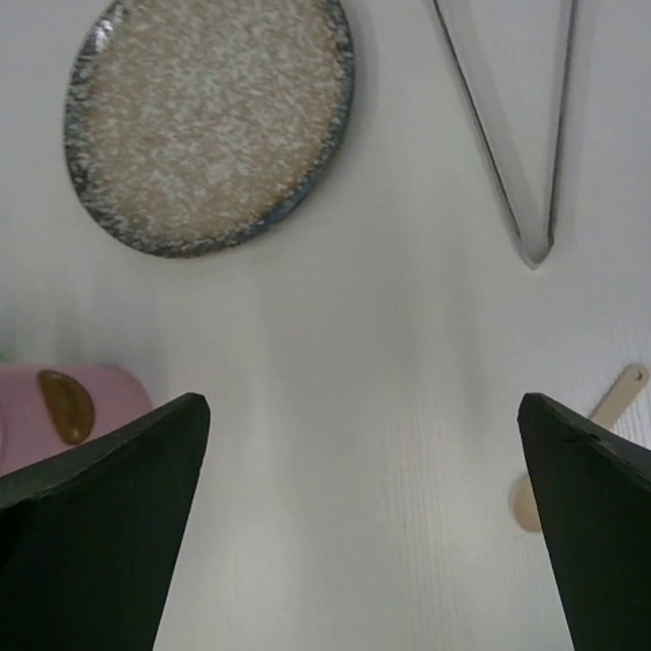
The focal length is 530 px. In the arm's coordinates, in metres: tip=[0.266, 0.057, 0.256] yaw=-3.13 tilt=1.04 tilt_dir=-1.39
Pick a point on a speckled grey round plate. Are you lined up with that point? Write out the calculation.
Speckled grey round plate: pixel (183, 186)
Going straight down, the gripper lands at: (458, 405)
Gap right in the image ≈ -0.226 m
Gap up in the image ≈ 0.183 m
Image right, in the arm's axes = (cos(yaw), sin(yaw)) = (cos(-3.13), sin(-3.13)) = (-1.000, -0.012)
Image up, in the arm's axes = (-sin(yaw), cos(yaw)) = (0.012, -1.000)
Move = gap right × image right + gap up × image up = -0.226 × (-1.000, -0.012) + 0.183 × (0.012, -1.000) = (0.228, -0.180) m
Target = tip + move = (0.266, 0.057) + (0.228, -0.180) = (0.494, -0.123) m
Length of the move = √(0.228² + (-0.180)²) = 0.290 m
Lined up (within 0.02 m)? 0.290 ≥ 0.02, so no
